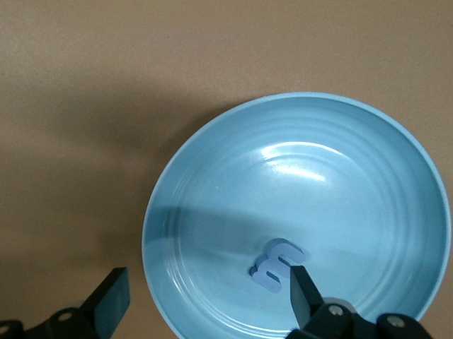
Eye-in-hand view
left/right shift for the blue plate seen at (163, 205): left by 1.2 inches
forward TCP travel left to the blue plate seen at (163, 205): 0.6 inches
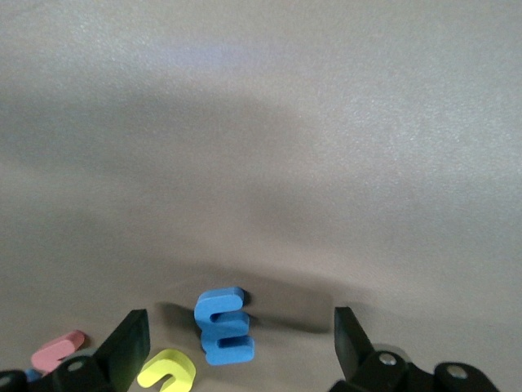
left/right shift for the chunky blue letter: left by 0.3 inches
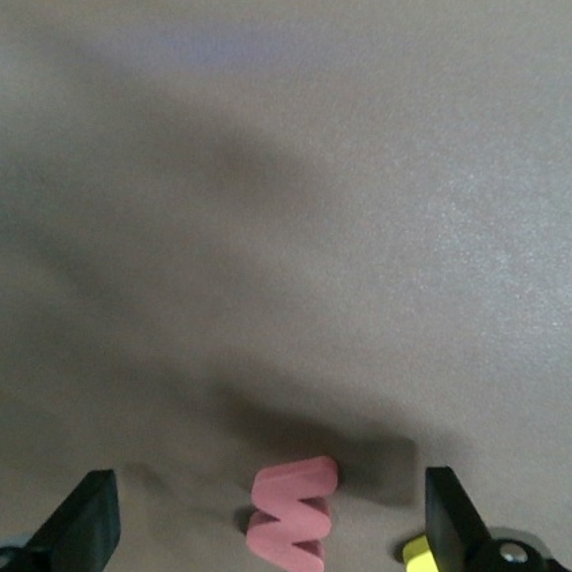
left/right shift for the yellow letter seen at (417, 561): right by 1.7 inches
